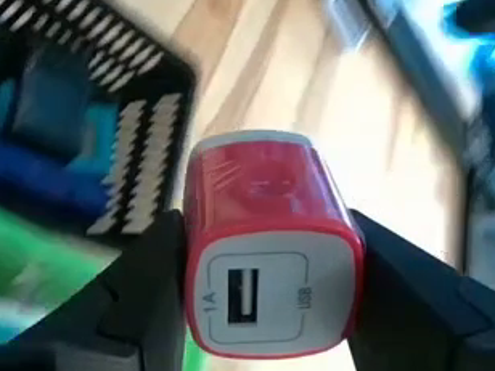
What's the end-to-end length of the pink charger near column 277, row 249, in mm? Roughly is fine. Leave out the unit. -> 43
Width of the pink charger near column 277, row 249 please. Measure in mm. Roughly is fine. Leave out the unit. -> 27
